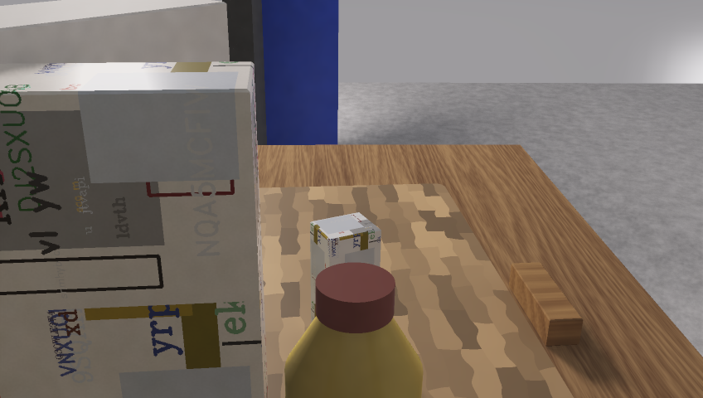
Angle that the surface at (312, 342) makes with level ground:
60°
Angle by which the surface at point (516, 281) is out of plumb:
1°
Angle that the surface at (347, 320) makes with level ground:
90°
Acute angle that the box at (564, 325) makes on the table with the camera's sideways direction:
84°
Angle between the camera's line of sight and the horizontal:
23°
